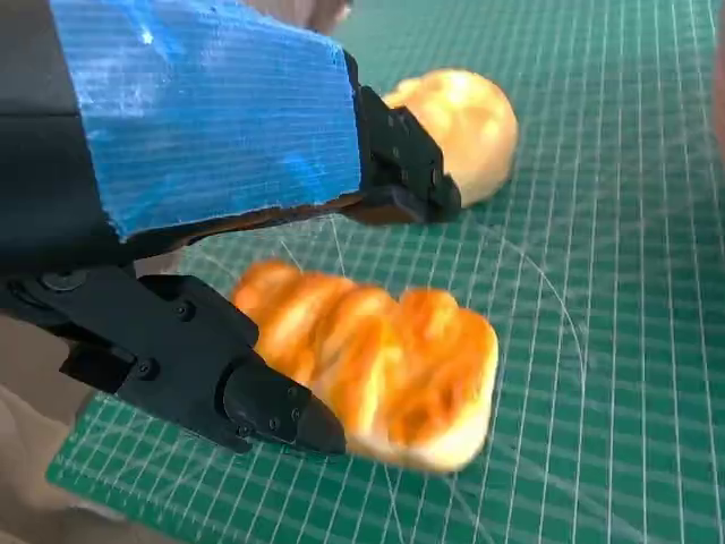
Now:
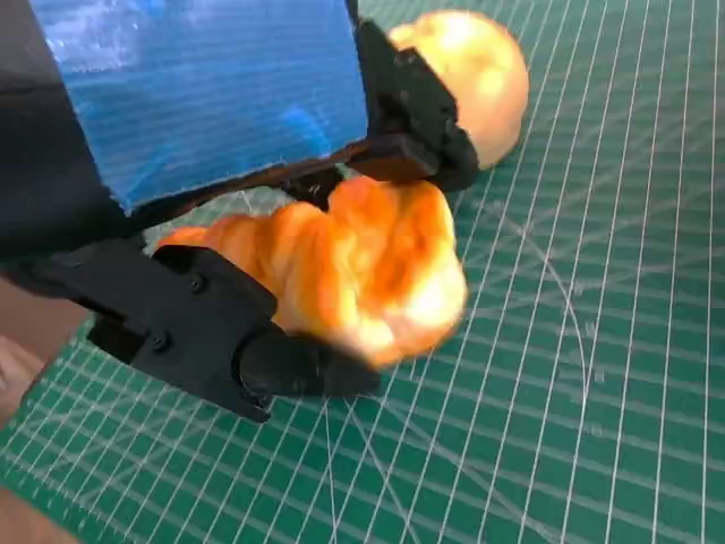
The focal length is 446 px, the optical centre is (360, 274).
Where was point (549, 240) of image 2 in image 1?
[543, 257]
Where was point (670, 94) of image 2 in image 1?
[631, 135]
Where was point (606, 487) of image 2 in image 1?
[606, 448]
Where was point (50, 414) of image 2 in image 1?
[110, 426]
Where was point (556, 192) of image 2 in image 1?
[545, 217]
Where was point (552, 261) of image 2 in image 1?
[546, 274]
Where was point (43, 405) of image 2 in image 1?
[101, 419]
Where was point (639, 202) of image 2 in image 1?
[612, 225]
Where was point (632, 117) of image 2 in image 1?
[600, 156]
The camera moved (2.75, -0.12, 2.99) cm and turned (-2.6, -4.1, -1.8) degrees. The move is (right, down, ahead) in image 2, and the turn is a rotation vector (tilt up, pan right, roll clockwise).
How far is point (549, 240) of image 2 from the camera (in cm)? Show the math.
Same point in image 1: (543, 257)
Lens distortion: small
Without the rotation = (543, 257) rotated by (2.6, 4.1, 1.8) degrees = (583, 242)
Disparity in x = 583 - 549 = 34 px
Pixels from centre = 583 - 360 = 223 px
Depth = (focal length · move right - pixels from centre · move ahead) / disparity = (446 · 2.75 - 223 · 2.99) / 34 = (1226.5 - 666.77) / 34 = 559.73 / 34 = 16.5 cm
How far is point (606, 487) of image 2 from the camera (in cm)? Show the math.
Same point in image 1: (606, 448)
Lens distortion: small
Without the rotation = (606, 448) rotated by (2.6, 4.1, 1.8) degrees = (639, 440)
Disparity in y = 440 - 487 = -47 px
Pixels from centre = 440 - 274 = 166 px
Depth = (focal length · move down - pixels from centre · move ahead) / disparity = (446 · (-0.12) - 166 · 2.99) / (-47) = (-53.52 - 496.34) / (-47) = -549.86 / (-47) = 11.7 cm
